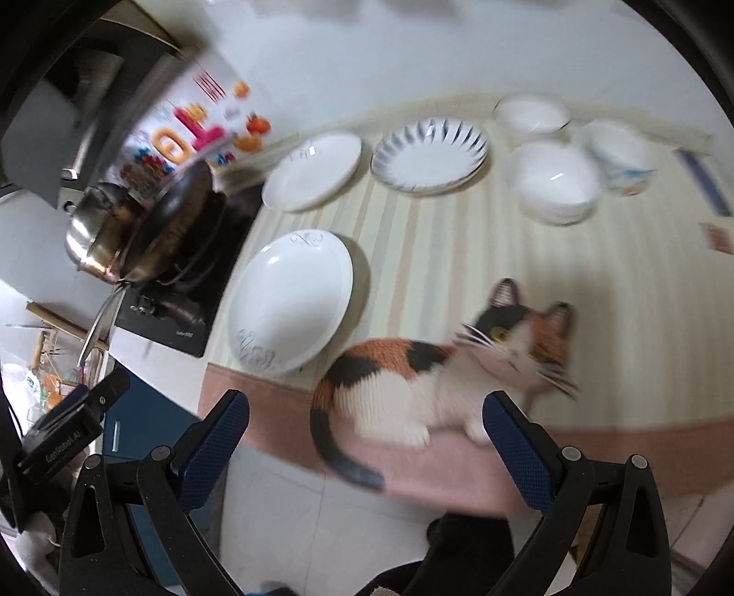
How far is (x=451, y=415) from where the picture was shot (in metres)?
0.248

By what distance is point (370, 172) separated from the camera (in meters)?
0.437

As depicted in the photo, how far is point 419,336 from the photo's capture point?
0.966 feet

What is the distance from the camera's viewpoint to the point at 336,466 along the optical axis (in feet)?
0.886

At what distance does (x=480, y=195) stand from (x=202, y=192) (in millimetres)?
458

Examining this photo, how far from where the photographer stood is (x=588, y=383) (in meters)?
0.203

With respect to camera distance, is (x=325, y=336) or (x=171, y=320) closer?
(x=325, y=336)

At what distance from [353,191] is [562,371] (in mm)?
388

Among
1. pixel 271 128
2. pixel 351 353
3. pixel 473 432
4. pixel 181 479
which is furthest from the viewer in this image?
pixel 271 128

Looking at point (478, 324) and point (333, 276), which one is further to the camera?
point (333, 276)

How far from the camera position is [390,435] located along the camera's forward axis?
0.263 meters

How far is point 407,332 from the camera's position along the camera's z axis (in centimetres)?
30.2

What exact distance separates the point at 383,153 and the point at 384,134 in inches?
3.11

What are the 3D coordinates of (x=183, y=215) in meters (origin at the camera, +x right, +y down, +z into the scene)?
(-0.310, -0.161, 0.391)

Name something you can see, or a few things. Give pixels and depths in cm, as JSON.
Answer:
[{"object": "blue-striped plate", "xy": [431, 154], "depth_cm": 39.8}]

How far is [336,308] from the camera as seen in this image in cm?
34.9

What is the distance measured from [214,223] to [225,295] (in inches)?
5.93

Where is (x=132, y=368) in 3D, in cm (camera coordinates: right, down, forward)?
(-62.3, 15.7, 55.5)
